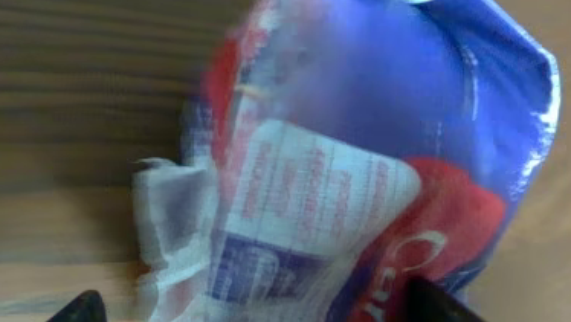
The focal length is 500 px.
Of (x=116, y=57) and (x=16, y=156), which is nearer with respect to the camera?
(x=16, y=156)

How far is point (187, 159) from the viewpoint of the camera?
0.184m

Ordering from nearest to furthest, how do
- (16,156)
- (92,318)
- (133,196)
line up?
(92,318)
(16,156)
(133,196)

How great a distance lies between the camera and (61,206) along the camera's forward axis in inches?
6.19

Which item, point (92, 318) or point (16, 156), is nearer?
point (92, 318)

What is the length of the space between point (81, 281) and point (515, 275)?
0.237 meters

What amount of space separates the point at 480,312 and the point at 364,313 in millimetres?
201

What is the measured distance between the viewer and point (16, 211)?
149 mm

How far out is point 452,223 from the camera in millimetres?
98

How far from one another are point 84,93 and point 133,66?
21 millimetres

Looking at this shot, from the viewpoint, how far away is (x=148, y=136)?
0.577ft

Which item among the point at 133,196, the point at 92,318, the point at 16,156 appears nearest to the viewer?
the point at 92,318

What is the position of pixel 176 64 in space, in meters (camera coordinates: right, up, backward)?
(-0.041, 0.036, -0.184)

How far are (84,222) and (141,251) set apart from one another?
2.2 cm

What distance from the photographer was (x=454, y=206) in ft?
0.322

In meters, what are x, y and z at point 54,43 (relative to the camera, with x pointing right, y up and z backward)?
(-0.078, 0.040, -0.159)

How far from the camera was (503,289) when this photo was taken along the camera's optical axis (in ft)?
0.928

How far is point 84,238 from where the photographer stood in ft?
0.527

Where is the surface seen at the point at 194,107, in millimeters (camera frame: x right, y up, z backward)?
(-35, 21, -189)

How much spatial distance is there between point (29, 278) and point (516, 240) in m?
0.256

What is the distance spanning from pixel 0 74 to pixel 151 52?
52 millimetres

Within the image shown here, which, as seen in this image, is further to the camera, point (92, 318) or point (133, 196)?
point (133, 196)

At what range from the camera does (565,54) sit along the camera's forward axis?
344mm
